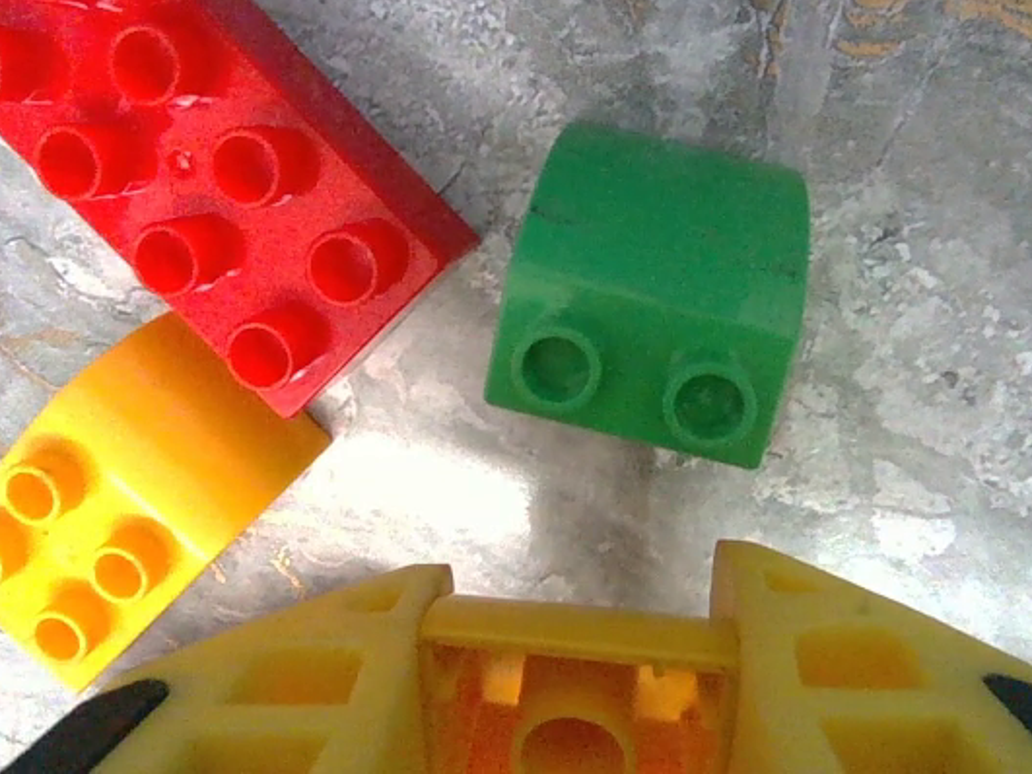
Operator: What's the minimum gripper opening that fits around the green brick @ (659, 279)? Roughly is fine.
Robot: 3 cm
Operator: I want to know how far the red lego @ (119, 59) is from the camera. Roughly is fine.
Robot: 9 cm
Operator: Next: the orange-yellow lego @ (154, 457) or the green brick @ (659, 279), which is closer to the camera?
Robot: the green brick
